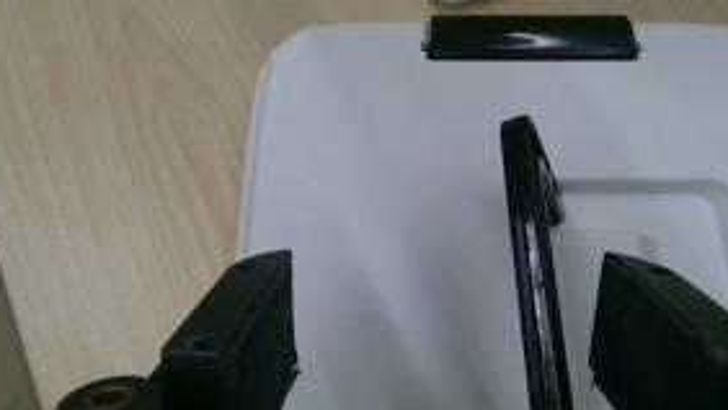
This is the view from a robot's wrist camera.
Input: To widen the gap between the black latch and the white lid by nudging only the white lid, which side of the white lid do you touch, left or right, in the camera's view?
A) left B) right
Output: B) right
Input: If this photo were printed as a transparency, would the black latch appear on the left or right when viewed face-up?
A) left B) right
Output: B) right
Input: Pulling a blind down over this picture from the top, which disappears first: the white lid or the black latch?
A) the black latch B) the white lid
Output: A) the black latch
